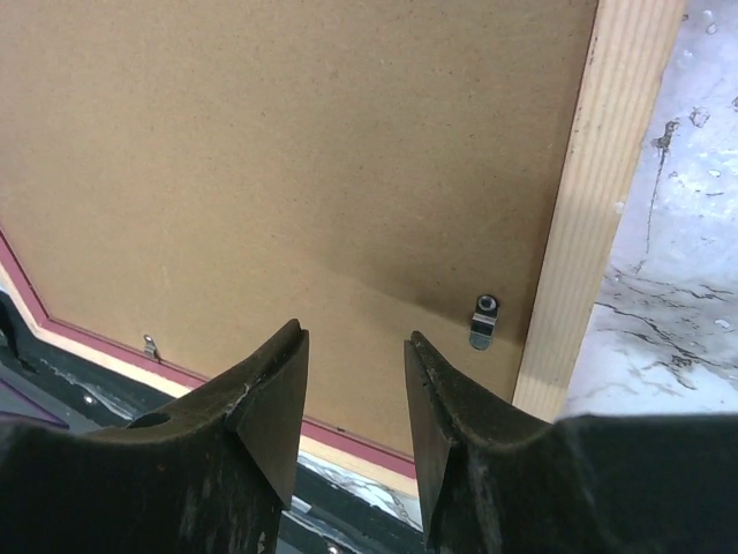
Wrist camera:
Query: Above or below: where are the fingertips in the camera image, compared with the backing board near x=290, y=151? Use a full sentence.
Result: In the camera image, the fingertips are below the backing board near x=290, y=151.
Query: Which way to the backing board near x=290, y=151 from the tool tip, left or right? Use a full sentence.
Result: From the hand's current position, the backing board is to the left.
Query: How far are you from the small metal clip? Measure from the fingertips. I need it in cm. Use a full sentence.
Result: The gap between the jaw tips and the small metal clip is about 4.5 cm.
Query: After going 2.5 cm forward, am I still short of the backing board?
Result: Yes
